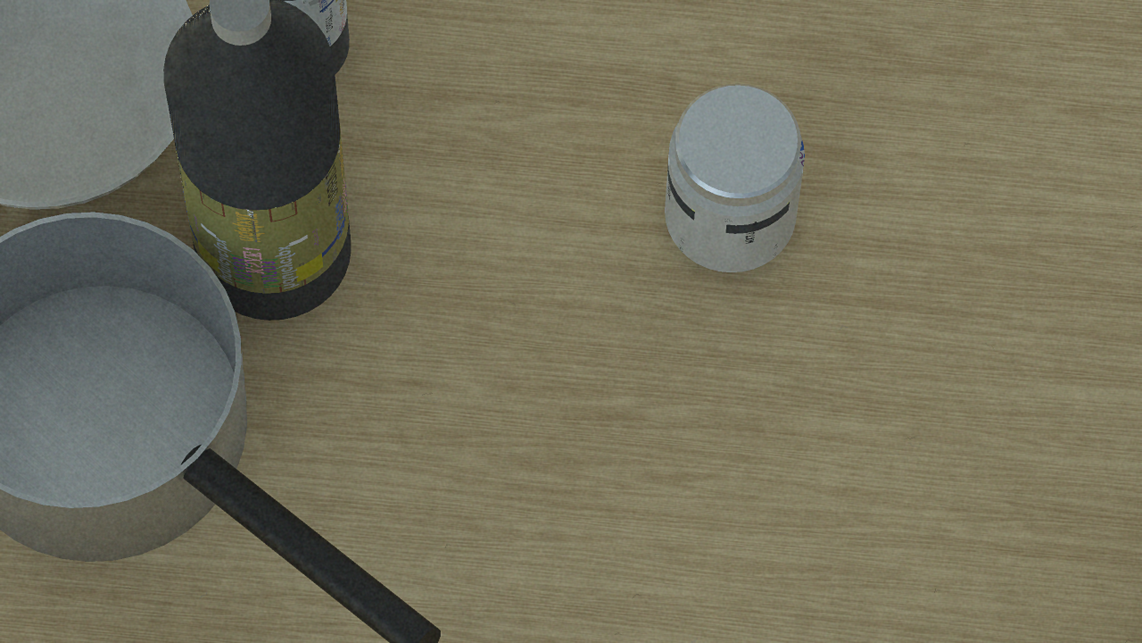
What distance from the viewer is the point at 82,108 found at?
2.503 m

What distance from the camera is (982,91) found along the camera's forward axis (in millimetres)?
2516

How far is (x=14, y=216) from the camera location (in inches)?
97.71

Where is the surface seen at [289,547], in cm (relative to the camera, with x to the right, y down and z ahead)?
(-14.7, 11.8, 229.7)

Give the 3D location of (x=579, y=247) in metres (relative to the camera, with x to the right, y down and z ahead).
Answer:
(0.005, -0.042, 2.478)

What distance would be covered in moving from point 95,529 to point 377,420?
0.590ft

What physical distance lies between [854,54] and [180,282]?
41.4cm

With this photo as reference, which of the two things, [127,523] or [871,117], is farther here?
[871,117]

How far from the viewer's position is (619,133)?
2.504 m

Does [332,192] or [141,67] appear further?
[141,67]

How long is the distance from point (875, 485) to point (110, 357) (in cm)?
43.1

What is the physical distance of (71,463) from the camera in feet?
7.947

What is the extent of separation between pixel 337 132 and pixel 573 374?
0.734 feet

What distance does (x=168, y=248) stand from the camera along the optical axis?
7.834ft

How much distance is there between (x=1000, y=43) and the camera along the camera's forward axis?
8.293 feet

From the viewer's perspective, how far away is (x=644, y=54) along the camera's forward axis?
252.3cm
